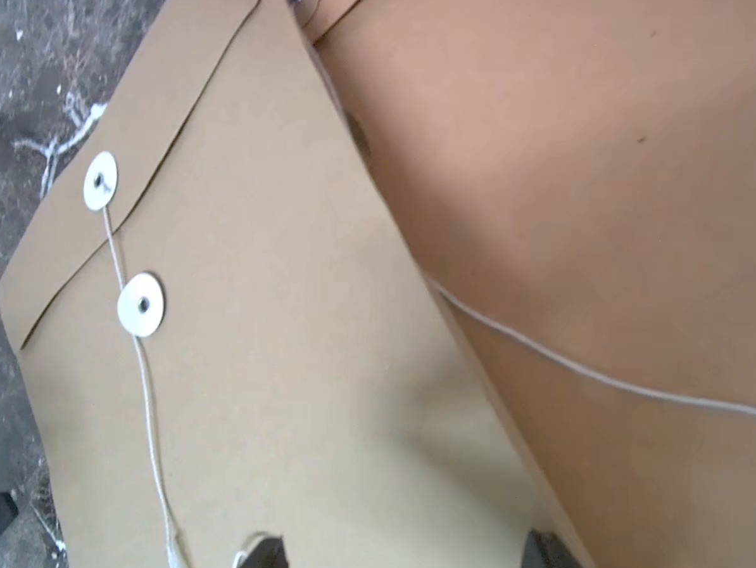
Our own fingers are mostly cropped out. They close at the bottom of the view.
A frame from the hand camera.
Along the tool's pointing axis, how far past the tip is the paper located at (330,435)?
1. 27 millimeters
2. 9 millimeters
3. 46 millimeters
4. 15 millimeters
3. 46 millimeters
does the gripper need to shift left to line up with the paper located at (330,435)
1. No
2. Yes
2. Yes
